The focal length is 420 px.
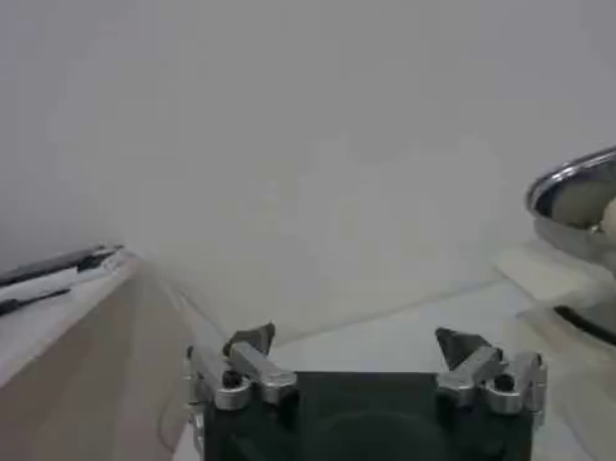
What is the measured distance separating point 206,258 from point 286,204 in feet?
0.518

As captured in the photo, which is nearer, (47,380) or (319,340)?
(319,340)

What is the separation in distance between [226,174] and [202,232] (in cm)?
10.0

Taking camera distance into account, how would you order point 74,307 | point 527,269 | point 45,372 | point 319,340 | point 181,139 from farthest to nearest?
point 45,372 > point 319,340 > point 181,139 > point 74,307 > point 527,269

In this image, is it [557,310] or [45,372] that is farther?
[45,372]

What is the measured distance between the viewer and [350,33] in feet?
1.825

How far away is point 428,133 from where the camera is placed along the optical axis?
0.587 metres

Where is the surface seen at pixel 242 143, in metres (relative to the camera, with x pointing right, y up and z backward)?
(-0.094, 0.127, -0.611)

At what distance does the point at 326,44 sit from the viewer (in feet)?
1.847

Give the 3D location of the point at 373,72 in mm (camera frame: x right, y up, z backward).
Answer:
(91, 220, -568)

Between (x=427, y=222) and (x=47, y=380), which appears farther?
(x=47, y=380)

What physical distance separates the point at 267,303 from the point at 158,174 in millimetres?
263

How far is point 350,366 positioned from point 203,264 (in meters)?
0.281

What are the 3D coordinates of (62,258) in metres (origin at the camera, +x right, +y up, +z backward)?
(-0.382, -0.044, -0.669)

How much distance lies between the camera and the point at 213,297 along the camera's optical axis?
0.689 metres

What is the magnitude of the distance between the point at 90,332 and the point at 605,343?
73.4cm

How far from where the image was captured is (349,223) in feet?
2.082

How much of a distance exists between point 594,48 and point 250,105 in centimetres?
48.3

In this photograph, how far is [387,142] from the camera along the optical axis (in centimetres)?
59.5

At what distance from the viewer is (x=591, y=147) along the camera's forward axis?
0.579 m

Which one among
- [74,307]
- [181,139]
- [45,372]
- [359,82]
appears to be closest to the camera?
[74,307]

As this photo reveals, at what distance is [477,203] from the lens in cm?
61.3

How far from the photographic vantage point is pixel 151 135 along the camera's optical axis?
619 millimetres
